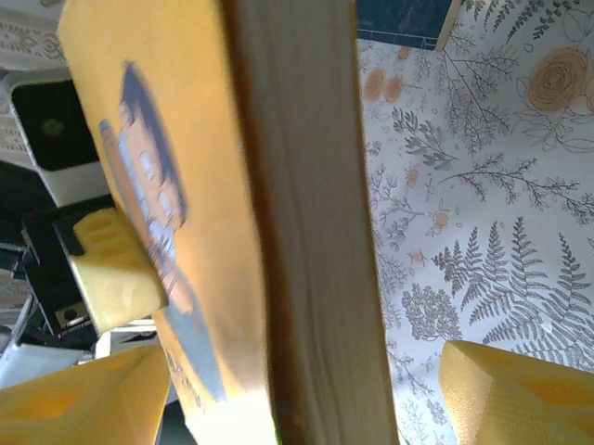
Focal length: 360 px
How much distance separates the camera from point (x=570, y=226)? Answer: Looks like 22.3 centimeters.
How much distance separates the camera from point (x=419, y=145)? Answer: Looks like 34.9 centimeters.
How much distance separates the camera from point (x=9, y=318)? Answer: Looks like 51.2 centimeters.
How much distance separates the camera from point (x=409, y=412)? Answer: Looks like 33.7 centimeters.
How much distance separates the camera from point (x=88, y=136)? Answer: Looks like 17.6 centimeters.
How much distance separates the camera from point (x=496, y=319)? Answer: Looks like 26.4 centimeters.
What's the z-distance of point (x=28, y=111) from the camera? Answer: I'd say 15.8 centimeters.
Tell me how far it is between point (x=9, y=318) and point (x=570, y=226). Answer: About 66.4 centimeters, straight-line.
